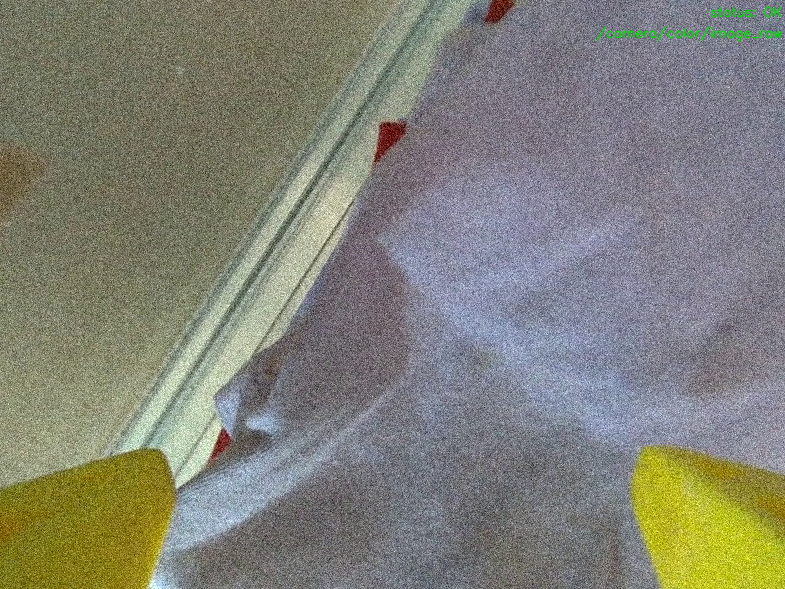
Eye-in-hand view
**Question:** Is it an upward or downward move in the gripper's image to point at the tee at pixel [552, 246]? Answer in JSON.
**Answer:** {"result": "up"}

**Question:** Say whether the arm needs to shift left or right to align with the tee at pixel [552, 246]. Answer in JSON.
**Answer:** {"result": "right"}

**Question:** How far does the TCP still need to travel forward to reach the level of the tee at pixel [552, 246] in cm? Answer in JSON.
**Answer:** {"result_cm": 3.2}

